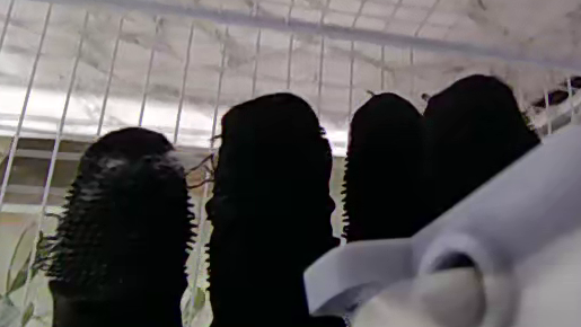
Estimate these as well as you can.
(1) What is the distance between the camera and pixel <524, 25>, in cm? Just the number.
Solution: 28.8
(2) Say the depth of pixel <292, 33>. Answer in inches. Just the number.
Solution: 12.2
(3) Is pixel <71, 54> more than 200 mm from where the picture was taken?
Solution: Yes
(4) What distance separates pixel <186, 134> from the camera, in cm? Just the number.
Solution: 51.2
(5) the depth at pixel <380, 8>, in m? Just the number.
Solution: 0.287
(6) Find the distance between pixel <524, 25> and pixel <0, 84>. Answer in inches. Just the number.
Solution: 12.9
